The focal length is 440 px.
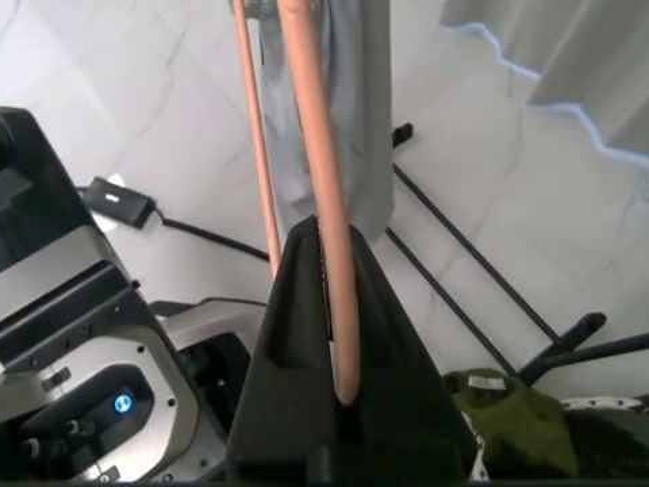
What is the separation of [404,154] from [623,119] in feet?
1.866

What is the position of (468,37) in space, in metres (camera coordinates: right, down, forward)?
(0.472, -0.682, 1.480)

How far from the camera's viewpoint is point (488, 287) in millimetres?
1179

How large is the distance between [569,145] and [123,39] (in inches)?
59.03

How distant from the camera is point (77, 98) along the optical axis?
1.384 m

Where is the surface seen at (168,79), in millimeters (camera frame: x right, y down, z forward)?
(-540, -568, 1458)

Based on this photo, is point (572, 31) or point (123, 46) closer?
point (572, 31)

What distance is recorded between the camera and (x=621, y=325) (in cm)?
113.8

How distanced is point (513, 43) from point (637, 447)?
1.120 meters

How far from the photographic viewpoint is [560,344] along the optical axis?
1.103m

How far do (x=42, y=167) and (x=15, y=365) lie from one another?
0.218 m

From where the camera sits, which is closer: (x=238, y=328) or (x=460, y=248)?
(x=238, y=328)

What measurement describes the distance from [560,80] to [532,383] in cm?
84.4

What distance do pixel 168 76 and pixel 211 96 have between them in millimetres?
176

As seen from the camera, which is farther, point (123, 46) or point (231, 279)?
point (123, 46)

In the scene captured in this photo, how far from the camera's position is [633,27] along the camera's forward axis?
1.099m

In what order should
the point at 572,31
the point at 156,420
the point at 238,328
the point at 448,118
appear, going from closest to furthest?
the point at 156,420
the point at 238,328
the point at 572,31
the point at 448,118

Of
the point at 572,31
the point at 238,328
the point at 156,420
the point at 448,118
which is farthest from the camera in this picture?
the point at 448,118

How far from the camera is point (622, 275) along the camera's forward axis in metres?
1.183

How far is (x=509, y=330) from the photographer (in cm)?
113.8

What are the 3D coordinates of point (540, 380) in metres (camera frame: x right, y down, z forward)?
(0.517, 0.331, 1.095)

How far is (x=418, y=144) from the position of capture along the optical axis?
1345 millimetres

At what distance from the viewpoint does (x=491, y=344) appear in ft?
3.682
